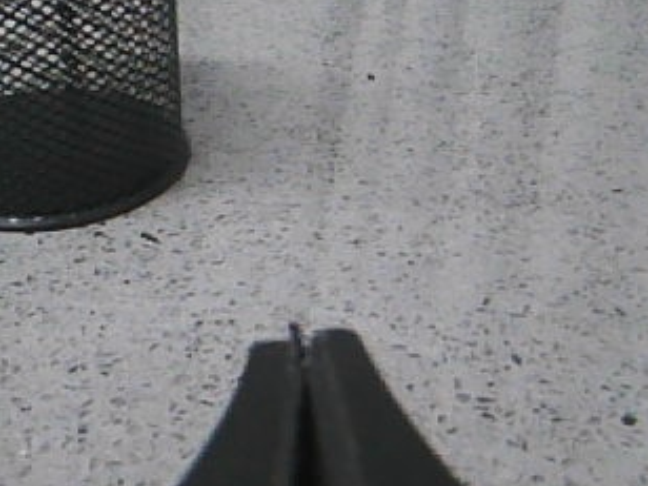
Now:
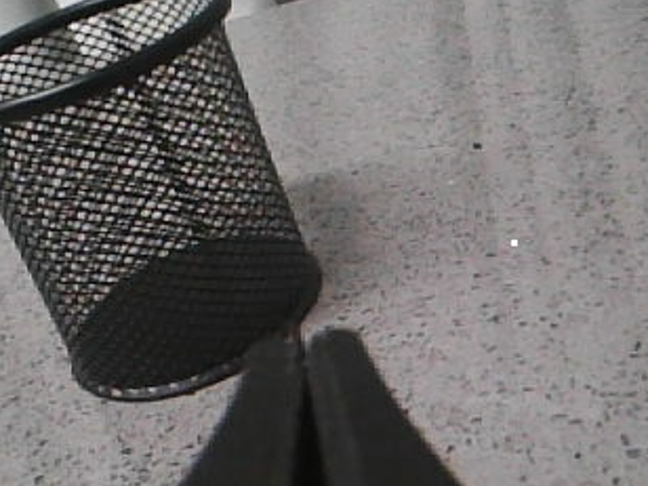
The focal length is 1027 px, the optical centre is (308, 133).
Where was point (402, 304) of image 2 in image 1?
[267, 204]
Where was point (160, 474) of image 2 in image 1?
out of view
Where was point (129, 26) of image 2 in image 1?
out of view
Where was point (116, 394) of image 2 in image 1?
out of view
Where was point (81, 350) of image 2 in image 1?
out of view
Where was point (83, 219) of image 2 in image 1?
out of view
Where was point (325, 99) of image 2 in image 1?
out of view
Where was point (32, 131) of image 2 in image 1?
out of view
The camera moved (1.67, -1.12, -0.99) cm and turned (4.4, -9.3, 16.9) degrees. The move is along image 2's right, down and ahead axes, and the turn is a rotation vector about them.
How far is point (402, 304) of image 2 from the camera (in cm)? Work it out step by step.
Match in image 1: (267, 204)
Lens distortion: small
Without the rotation = (267, 204) rotated by (-4.4, 9.3, -16.9) degrees = (467, 268)
Disparity in x = 467 − 402 = 65 px
Pixels from centre = 467 − 308 = 159 px
Depth = (focal length × move right − pixels from centre × move ahead) ÷ disparity = (1027 × 1.67 − 159 × (-0.99)) ÷ 65 = (1715.09 − (-157.41)) ÷ 65 = 1872.5 ÷ 65 = 28.8 cm
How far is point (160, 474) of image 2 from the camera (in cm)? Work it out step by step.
Match in image 1: out of view, so can't triangulate
Estimated depth ≈ 26.0 cm
